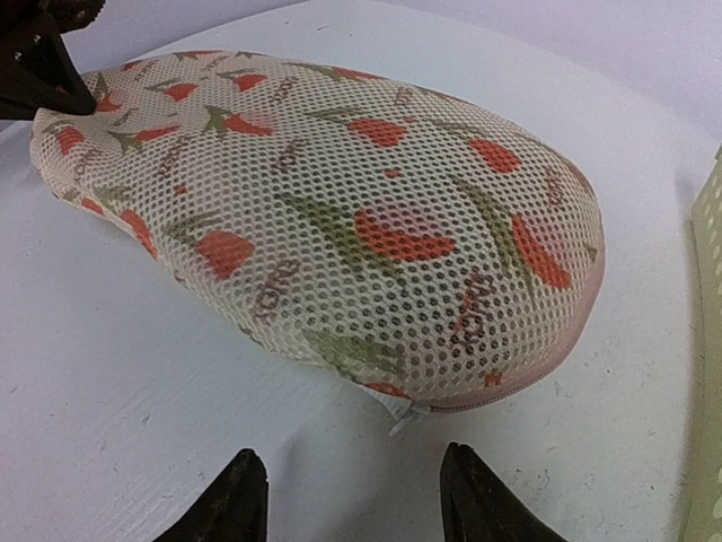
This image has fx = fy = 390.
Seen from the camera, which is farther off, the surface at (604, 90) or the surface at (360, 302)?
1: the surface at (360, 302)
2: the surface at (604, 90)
2
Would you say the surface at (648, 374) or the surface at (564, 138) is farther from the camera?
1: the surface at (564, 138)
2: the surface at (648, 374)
1
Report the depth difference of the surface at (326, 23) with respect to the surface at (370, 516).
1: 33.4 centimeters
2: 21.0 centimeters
1
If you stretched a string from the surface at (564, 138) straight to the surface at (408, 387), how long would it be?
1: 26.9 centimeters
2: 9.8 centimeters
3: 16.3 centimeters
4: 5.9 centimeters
1
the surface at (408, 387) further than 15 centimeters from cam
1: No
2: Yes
1
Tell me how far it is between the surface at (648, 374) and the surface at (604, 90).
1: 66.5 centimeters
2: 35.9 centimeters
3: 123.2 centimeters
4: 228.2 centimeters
2
